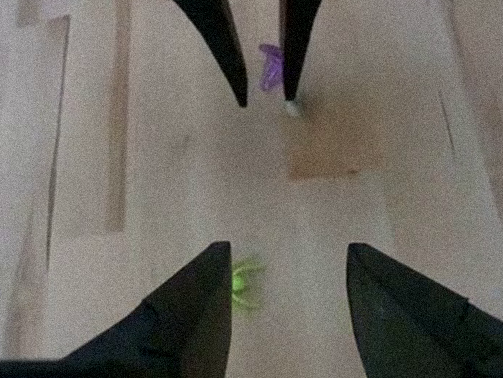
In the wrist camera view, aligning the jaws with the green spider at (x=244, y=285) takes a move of 1.2cm left and 6.5cm down.
